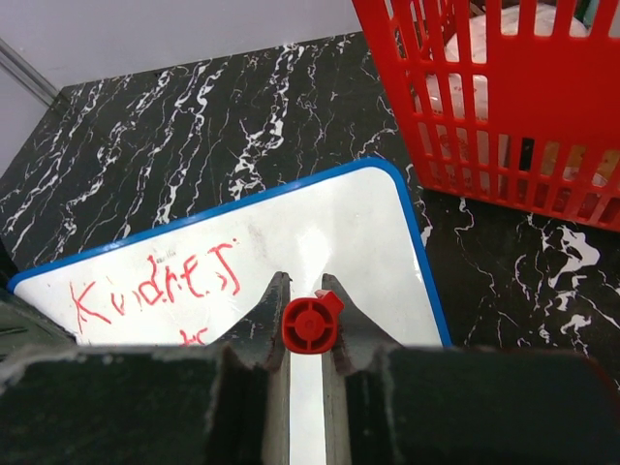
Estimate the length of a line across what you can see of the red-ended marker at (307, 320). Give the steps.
Physical size ~ 1.3 cm
Endpoints: (283, 317), (337, 325)
Size in the image = sqrt((337 - 283)**2 + (325 - 317)**2) = 55 px
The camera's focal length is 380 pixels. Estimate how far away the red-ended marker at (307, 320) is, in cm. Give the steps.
Distance = focal length * physical size / size in the image = 380 * 1.3 / 55 = 9.0 cm
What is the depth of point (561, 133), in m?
0.233
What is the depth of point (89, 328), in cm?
27.3
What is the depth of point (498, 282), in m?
0.317
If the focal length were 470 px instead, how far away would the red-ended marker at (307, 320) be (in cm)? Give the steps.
Distance = focal length * physical size / size in the image = 470 * 1.3 / 55 = 11.1 cm
